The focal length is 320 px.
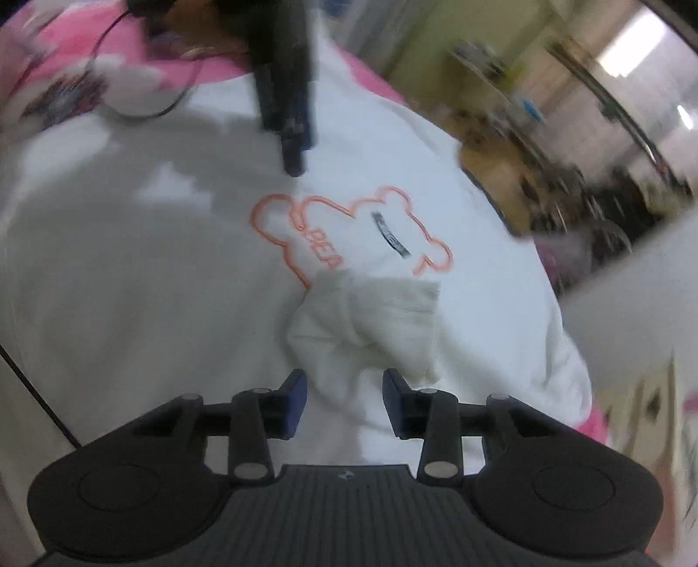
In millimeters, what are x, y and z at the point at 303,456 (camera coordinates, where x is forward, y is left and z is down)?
(150, 22, 80)

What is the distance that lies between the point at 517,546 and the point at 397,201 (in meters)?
0.26

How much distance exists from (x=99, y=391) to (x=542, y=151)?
313.8 cm

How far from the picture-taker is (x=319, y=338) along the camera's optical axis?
170 millimetres

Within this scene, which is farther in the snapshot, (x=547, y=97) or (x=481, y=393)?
(x=547, y=97)

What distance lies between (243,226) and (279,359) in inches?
3.50

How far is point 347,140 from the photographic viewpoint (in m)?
0.28

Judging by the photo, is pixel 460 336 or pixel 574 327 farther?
pixel 574 327

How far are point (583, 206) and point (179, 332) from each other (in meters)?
1.83

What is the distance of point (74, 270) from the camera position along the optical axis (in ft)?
0.44

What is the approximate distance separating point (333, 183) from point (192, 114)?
0.14 meters

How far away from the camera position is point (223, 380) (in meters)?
0.15

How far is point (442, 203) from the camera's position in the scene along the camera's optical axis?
0.29 meters

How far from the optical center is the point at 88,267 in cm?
13.9

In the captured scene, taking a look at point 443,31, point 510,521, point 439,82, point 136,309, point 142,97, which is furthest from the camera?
point 439,82

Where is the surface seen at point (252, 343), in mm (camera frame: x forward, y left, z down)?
(166, 50, 24)

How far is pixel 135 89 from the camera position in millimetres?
209

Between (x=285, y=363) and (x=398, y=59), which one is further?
(x=398, y=59)

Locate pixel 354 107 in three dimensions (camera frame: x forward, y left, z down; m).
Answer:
(0.309, -0.007, -0.209)

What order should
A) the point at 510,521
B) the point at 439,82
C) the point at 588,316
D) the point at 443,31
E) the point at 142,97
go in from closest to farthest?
the point at 510,521 → the point at 142,97 → the point at 588,316 → the point at 443,31 → the point at 439,82

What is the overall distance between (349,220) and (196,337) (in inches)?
5.47

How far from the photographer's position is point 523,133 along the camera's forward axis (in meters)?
2.31

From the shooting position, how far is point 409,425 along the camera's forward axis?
0.09m
